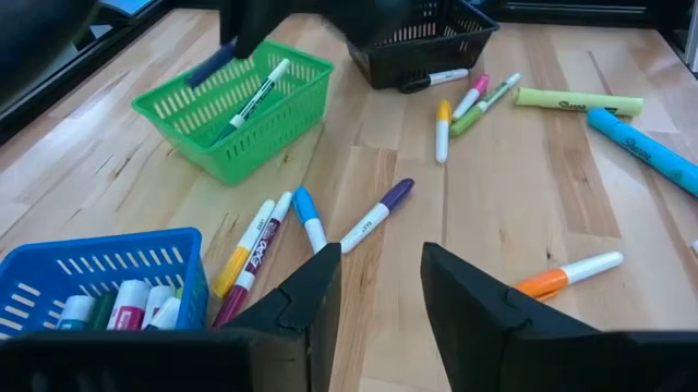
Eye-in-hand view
> How far is the purple-capped marker at pixel 374,213 from where the fingertips are (inches)? A rough figure will do. Spell it out.
six inches
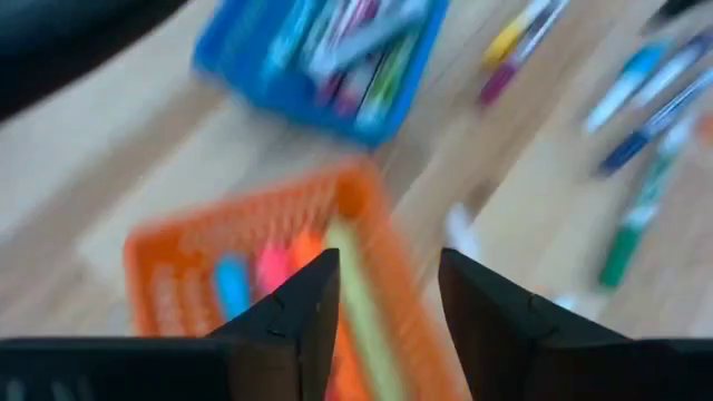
> How far is the orange basket at pixel 179,280 from where the fingertips are (inches)? A rough figure will do. Spell it out.
five inches
